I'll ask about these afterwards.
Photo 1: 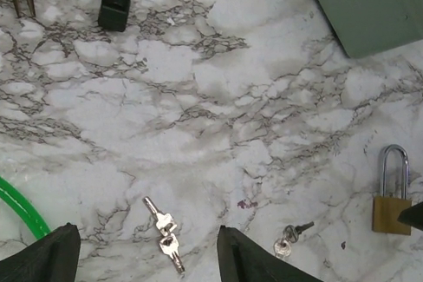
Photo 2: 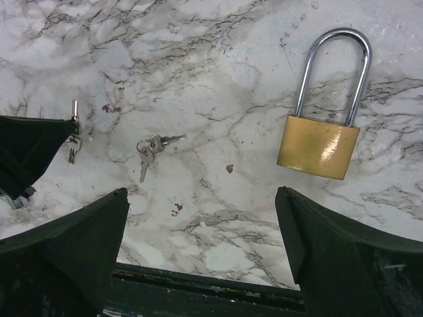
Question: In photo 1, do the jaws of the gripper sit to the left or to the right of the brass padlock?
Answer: left

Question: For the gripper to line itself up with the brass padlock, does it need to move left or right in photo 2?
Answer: right

